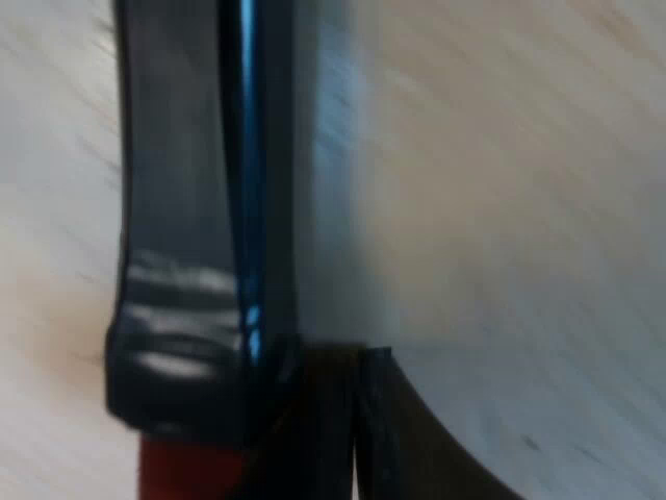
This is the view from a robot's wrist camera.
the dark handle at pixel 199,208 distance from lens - 87 millimetres.
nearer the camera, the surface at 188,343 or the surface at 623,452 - The surface at 188,343.
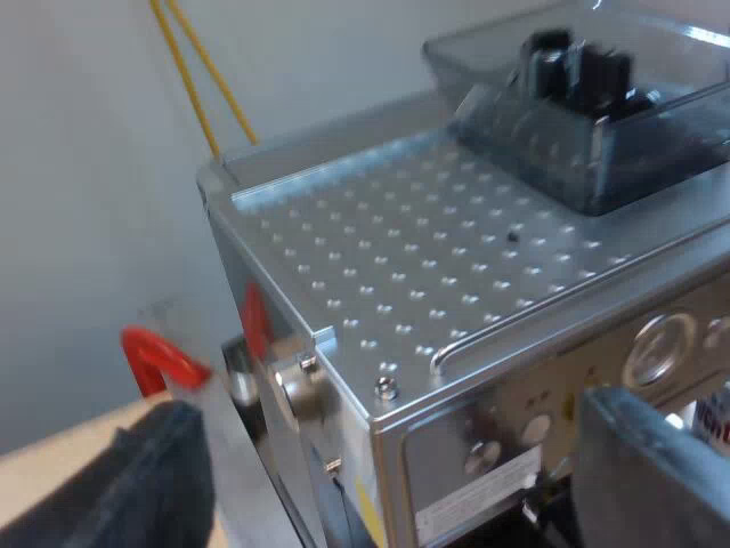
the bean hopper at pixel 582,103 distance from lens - 370 millimetres.
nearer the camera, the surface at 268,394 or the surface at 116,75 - The surface at 268,394.
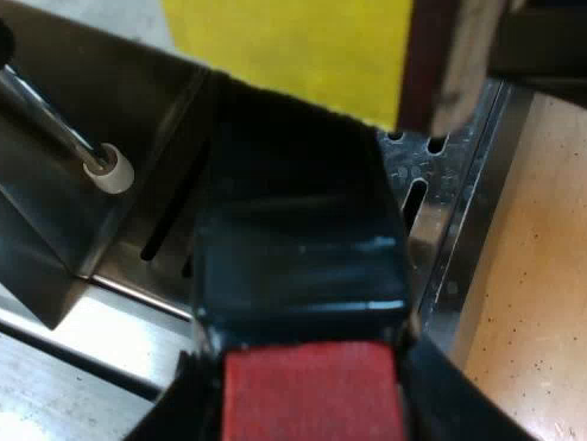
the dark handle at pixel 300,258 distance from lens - 95 millimetres.
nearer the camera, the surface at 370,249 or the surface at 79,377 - The surface at 370,249.
